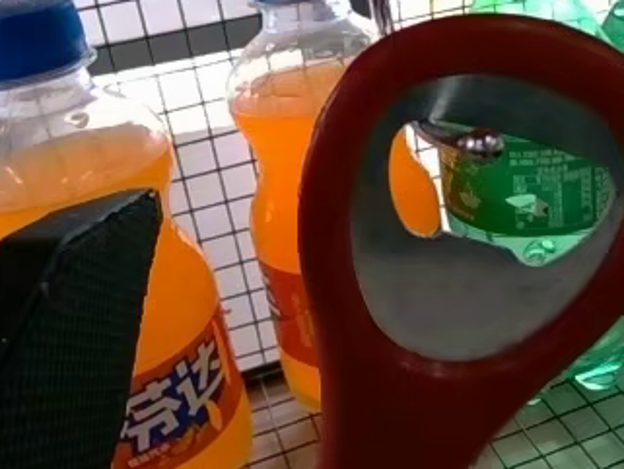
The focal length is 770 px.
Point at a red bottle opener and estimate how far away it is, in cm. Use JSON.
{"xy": [391, 442], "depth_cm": 9.6}
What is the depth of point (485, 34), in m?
0.086
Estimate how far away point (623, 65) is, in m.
0.086
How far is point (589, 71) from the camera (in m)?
0.086
